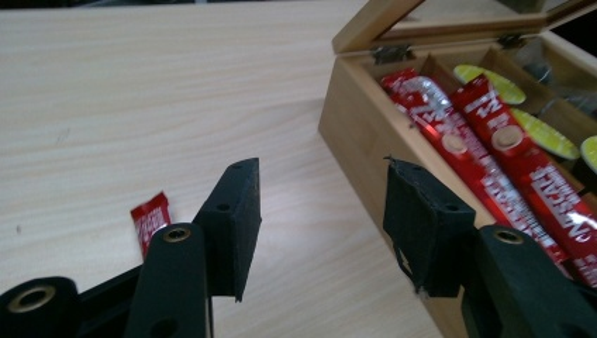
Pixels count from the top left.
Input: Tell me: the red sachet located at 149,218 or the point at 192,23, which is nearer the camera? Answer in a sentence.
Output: Between the point at 192,23 and the red sachet located at 149,218, the nearer to the camera turns out to be the red sachet located at 149,218.
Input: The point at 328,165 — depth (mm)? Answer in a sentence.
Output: The estimated depth of the point at 328,165 from the camera is 252 mm.
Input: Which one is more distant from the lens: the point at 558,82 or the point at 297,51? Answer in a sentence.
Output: Ranking the point at 558,82 and the point at 297,51 by depth, the farther comes out as the point at 297,51.
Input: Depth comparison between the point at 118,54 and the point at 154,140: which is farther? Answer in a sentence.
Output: Comparing the point at 154,140 and the point at 118,54, the more distant object is the point at 118,54.
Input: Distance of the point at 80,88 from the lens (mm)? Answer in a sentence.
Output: The estimated depth of the point at 80,88 from the camera is 273 mm.
